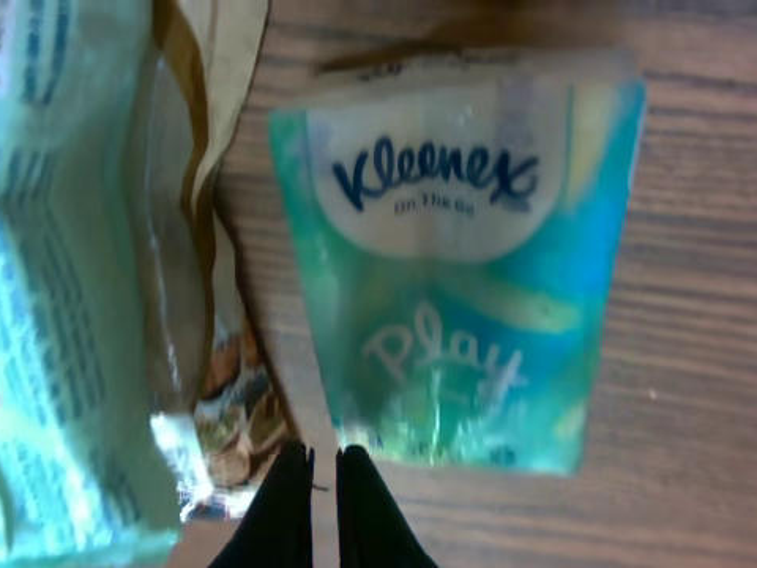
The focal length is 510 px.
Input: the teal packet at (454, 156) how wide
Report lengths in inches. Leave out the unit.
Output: 1.9
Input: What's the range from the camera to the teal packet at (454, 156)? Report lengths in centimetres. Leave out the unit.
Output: 7.1
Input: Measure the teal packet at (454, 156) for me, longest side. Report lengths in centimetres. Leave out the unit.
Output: 7.1
